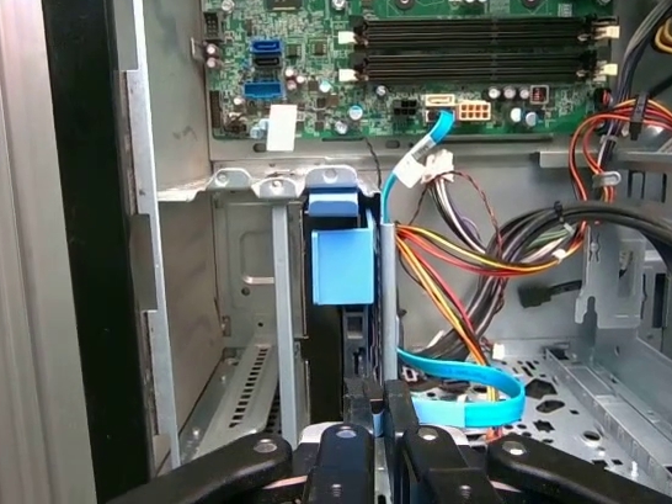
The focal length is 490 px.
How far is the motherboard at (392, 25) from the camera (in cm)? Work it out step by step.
Real size ≈ 23.7 cm
Edge pixels: (204, 25), (614, 25)
Size in the image = 614 − 204 = 410 px
Distance from the camera = focal length × real size / size in the image = 490 × 23.7 / 410 = 28.3 cm
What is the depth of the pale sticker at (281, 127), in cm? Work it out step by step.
Real size ≈ 2.3 cm
Edge pixels: (279, 150), (284, 105)
Size in the image = √((284 − 279)² + (150 − 105)²) = 45 px
Distance from the camera = focal length × real size / size in the image = 490 × 2.3 / 45 = 25.0 cm
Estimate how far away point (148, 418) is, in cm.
16.0
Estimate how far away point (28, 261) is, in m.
0.331
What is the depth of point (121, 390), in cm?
15.6
